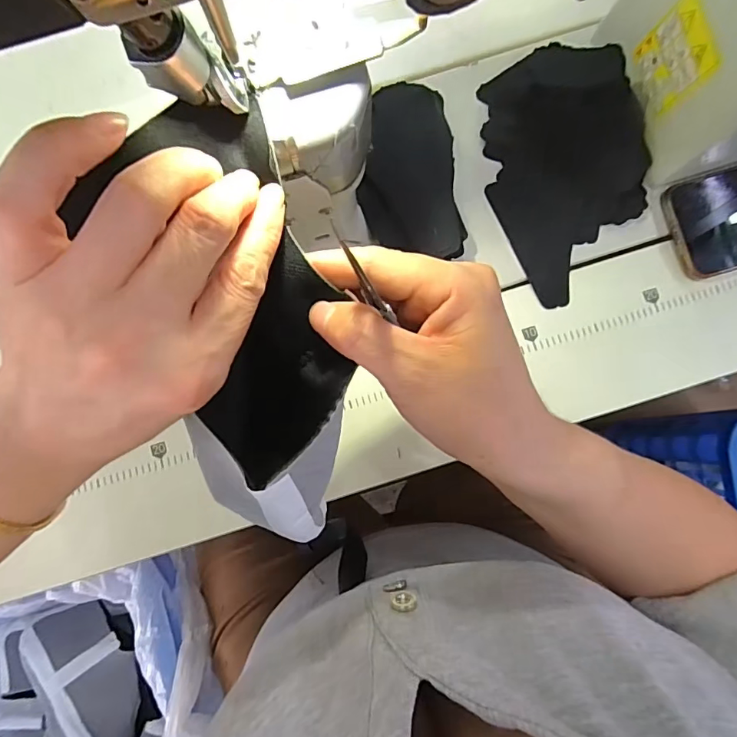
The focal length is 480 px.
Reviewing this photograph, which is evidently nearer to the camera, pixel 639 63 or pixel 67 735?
pixel 639 63

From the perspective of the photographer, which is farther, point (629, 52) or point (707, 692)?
point (629, 52)

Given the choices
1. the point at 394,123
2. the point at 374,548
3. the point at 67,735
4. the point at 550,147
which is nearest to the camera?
the point at 394,123

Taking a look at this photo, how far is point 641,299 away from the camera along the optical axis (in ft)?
1.23

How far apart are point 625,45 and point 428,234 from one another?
0.649 feet

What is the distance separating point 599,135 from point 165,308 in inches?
13.63

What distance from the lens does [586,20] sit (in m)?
0.37

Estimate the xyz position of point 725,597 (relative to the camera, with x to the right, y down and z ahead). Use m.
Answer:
(0.187, 0.120, 0.249)

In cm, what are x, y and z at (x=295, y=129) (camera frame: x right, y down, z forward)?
(-3.0, -9.9, 19.7)

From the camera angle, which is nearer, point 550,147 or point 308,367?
point 308,367

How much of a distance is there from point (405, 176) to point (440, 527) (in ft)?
1.01

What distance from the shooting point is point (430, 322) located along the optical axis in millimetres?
191

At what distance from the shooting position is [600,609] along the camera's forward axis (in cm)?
21.4

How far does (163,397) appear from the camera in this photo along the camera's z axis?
0.504 ft

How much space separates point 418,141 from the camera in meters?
0.33

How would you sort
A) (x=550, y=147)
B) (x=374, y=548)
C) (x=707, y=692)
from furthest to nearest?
(x=374, y=548)
(x=550, y=147)
(x=707, y=692)

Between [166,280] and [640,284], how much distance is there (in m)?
0.36

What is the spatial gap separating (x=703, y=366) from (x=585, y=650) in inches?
10.43

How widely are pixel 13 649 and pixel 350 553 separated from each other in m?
0.54

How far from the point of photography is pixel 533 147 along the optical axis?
0.36 metres

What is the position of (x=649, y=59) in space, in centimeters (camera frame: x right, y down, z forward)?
(19.1, -21.0, 32.3)

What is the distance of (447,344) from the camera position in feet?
0.60

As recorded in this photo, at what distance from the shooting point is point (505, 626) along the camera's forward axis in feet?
0.69
